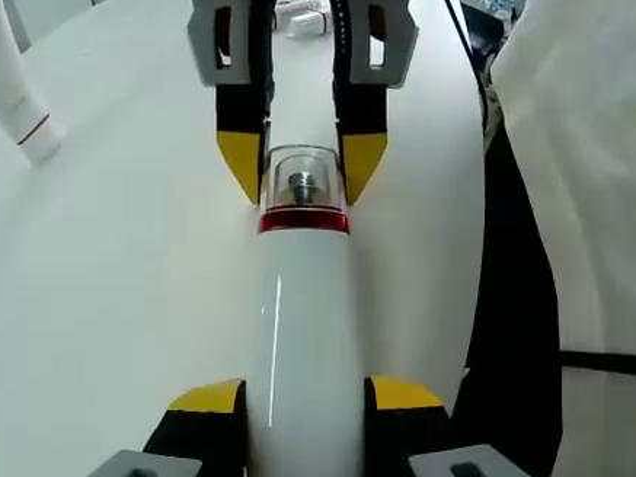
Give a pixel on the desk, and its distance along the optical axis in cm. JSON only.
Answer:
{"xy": [109, 295], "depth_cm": 13.4}

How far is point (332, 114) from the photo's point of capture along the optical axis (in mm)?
214

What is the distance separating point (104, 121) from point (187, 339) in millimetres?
221

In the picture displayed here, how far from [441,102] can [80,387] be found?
0.325m

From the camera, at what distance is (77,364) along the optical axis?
11.2 cm

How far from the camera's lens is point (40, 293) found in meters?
0.129

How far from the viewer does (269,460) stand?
2.85 inches

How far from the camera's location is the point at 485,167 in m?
0.194

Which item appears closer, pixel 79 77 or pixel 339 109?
pixel 339 109

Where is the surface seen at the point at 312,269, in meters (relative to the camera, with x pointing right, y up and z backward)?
(-0.002, -0.011, -0.104)

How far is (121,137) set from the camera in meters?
0.200

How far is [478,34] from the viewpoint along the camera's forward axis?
897 mm

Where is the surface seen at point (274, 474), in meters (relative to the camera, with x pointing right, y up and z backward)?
(-0.011, -0.069, -0.070)

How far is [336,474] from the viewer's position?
7.0 cm

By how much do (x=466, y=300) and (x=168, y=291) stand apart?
15.1 cm

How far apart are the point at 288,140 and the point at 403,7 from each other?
12.1cm

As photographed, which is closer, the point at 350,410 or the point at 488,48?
the point at 350,410

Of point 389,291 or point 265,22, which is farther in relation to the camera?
point 389,291
